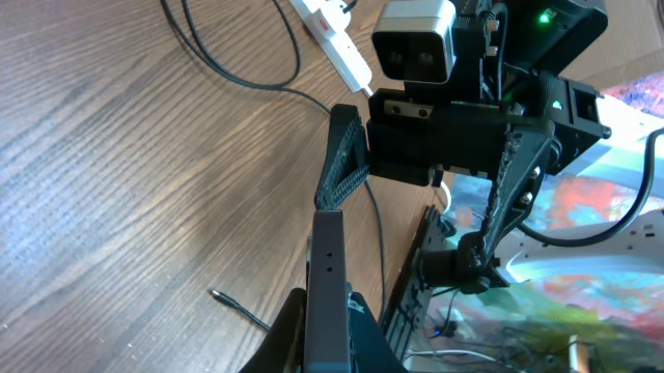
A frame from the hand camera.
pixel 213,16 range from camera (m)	0.437
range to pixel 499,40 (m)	0.220
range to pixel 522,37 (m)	0.229
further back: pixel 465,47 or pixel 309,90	pixel 309,90
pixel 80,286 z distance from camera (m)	0.281
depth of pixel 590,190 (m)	0.959
